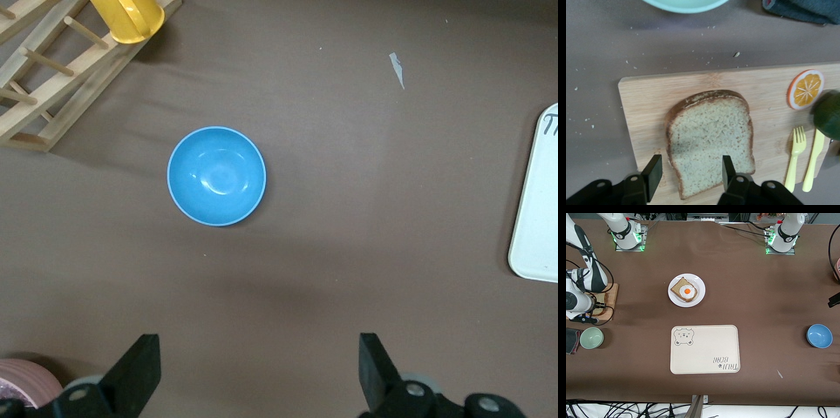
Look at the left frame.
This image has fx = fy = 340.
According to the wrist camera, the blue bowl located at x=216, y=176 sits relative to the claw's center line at 8.6 centimetres up.
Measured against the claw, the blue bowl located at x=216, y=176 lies left.
